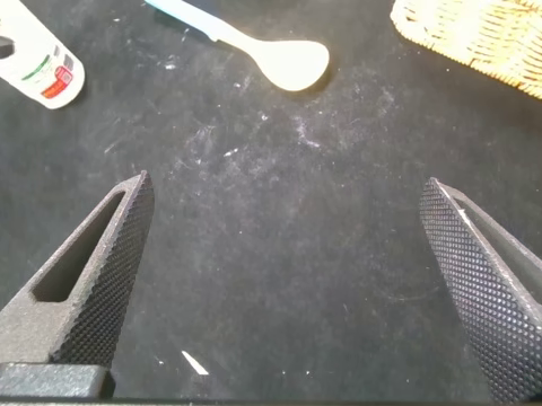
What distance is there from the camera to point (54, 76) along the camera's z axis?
0.972ft

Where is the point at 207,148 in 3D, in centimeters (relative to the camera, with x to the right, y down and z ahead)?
(-4.9, -4.2, 27.9)

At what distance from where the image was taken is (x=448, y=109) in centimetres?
24.3

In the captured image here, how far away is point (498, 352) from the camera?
86mm

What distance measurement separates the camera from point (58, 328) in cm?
7.2

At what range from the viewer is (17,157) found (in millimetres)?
322

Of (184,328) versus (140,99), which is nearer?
(184,328)

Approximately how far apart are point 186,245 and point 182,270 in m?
0.018

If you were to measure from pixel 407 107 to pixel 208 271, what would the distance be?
176 mm

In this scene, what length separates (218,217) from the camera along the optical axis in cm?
26.3

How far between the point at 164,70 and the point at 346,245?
0.685 ft

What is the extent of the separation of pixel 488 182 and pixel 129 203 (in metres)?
0.212

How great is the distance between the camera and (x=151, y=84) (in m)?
0.307

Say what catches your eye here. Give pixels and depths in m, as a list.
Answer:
- bottle [25, 56]: 0.270 m
- spoon [285, 59]: 0.276 m

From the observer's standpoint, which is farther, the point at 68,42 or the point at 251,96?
the point at 68,42

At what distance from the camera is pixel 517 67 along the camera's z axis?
223 mm

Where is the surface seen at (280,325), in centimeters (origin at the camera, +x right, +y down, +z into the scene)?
(0.6, 7.8, 23.4)
